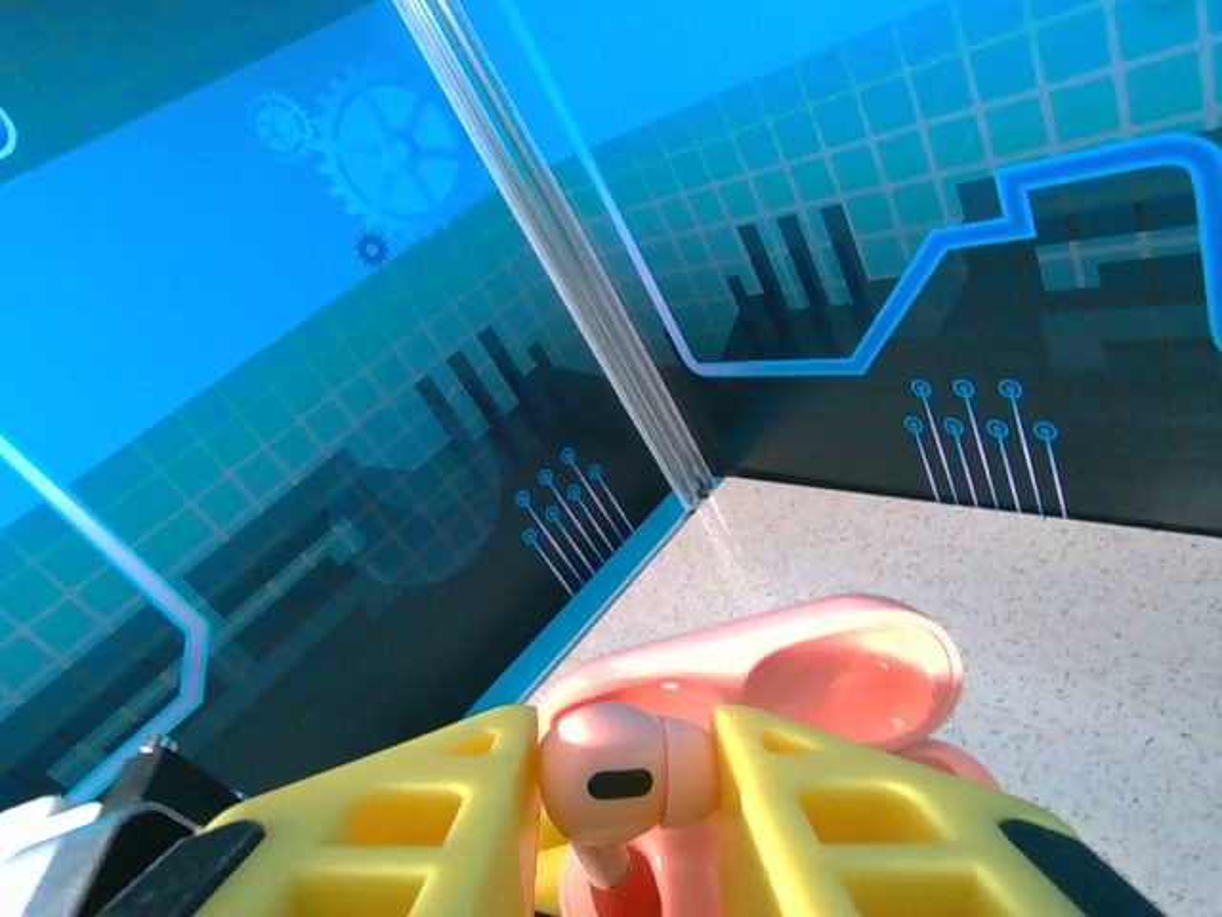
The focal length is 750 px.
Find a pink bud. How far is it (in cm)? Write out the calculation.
Location: (608, 765)
Edge pixels: (554, 822), (702, 727)
Span in the image = sqrt((702 - 554)**2 + (822 - 727)**2) = 176 px
Physical span ~ 2.0 cm
Distance from the camera = focal length * physical span / span in the image = 750 * 2.0 / 176 = 8.5 cm
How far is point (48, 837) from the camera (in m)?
0.106
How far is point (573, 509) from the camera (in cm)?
86.0
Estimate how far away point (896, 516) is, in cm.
70.6
